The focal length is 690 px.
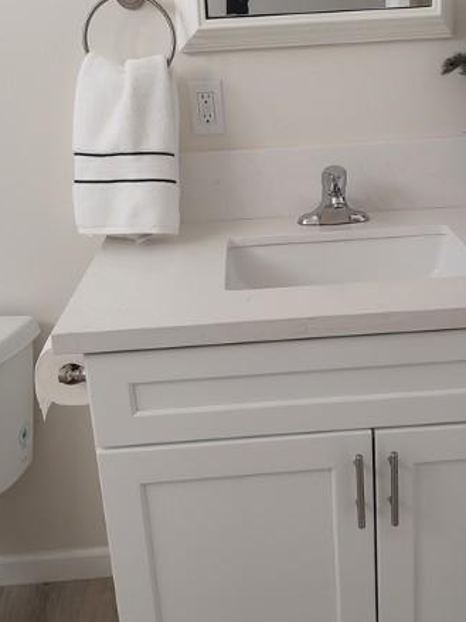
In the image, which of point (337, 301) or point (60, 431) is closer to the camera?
point (337, 301)

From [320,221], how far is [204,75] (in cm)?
38

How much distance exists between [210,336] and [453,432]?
0.40 m

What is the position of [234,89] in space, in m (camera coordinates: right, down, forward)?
(0.00, -0.45, 1.37)

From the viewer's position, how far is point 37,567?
1.79m

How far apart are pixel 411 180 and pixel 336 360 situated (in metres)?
0.58

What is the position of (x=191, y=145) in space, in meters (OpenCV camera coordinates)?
(-0.09, -0.35, 1.42)

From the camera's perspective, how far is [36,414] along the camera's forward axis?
5.46ft

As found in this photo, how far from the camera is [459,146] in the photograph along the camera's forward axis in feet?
4.54

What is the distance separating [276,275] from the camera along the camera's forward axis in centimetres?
136

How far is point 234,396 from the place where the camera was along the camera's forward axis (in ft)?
3.43

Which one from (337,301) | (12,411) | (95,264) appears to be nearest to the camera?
(337,301)

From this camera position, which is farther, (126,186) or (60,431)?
(60,431)

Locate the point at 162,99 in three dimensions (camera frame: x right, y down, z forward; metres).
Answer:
(-0.13, -0.40, 1.28)

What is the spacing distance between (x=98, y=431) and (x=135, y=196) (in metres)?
0.44

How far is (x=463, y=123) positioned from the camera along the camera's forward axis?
54.3 inches

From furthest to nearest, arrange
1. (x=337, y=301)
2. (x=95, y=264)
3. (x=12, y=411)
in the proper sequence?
(x=12, y=411) > (x=95, y=264) > (x=337, y=301)

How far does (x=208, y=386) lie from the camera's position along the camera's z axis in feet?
3.42

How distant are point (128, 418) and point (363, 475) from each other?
0.36 m

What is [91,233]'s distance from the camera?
1.32m

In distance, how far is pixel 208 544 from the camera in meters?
1.14

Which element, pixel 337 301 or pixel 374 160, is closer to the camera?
pixel 337 301

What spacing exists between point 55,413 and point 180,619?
615 millimetres
